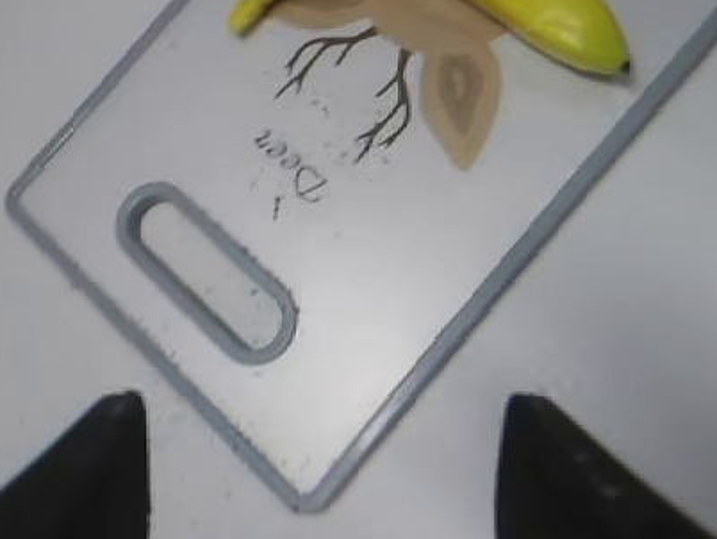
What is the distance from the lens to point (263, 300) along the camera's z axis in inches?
15.71

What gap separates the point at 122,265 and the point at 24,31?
0.144 m

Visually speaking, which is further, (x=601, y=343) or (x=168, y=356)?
(x=168, y=356)

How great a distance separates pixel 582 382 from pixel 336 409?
0.339 feet

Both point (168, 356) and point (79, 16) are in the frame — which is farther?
point (79, 16)

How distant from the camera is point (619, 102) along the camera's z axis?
1.234 ft

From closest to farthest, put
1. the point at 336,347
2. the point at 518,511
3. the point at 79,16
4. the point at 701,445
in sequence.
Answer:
the point at 518,511 < the point at 701,445 < the point at 336,347 < the point at 79,16

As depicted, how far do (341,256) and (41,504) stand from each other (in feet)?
1.014

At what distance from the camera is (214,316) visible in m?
0.404

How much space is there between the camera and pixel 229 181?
1.345ft

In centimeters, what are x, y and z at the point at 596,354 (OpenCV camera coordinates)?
(9.7, 3.4, 36.9)

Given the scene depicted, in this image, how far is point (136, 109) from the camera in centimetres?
42.6

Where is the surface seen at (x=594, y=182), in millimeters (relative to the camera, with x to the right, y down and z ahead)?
(100, -37, 377)

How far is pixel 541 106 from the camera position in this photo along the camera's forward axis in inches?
15.06

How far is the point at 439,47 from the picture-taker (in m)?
0.395

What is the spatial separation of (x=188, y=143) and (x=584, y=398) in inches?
8.41

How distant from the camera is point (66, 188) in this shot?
1.407ft

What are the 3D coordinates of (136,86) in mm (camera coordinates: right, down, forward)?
(-111, -91, 428)

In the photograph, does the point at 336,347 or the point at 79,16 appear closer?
the point at 336,347

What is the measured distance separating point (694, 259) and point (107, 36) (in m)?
0.298

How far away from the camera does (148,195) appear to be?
41.7cm

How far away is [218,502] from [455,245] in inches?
6.12

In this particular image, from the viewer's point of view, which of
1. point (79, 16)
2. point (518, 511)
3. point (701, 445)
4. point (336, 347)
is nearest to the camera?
point (518, 511)
